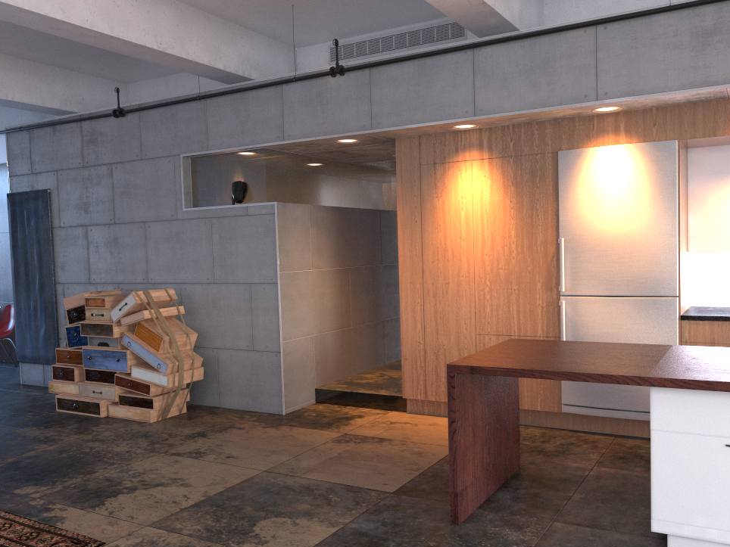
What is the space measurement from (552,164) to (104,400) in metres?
5.03

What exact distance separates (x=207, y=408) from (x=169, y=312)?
1125 millimetres

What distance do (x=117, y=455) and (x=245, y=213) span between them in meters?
2.62

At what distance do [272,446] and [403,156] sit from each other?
2.96 metres

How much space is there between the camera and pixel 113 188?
7951 millimetres

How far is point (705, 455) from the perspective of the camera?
331 cm

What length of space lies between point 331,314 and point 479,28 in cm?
343

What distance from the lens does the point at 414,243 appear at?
6484mm

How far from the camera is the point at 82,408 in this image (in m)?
7.16

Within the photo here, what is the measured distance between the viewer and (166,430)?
6.37 m

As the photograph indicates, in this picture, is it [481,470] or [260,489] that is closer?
[481,470]

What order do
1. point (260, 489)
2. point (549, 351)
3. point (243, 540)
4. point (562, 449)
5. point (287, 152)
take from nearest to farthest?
point (243, 540)
point (549, 351)
point (260, 489)
point (562, 449)
point (287, 152)

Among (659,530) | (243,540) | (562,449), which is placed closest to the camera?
(659,530)

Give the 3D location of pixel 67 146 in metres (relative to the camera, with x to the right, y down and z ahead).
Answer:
(-3.60, -1.54, 8.34)

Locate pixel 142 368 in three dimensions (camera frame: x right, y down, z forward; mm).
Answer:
(-2207, 943, 6771)

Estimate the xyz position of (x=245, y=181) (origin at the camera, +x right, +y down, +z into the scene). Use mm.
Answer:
(-1236, -950, 7053)

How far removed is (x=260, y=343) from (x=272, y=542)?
10.7 ft

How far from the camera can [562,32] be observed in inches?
204

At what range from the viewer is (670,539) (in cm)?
347

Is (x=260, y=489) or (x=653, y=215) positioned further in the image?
(x=653, y=215)

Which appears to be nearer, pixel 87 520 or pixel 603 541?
pixel 603 541

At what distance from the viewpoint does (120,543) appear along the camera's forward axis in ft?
12.8

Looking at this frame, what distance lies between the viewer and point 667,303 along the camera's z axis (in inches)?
207
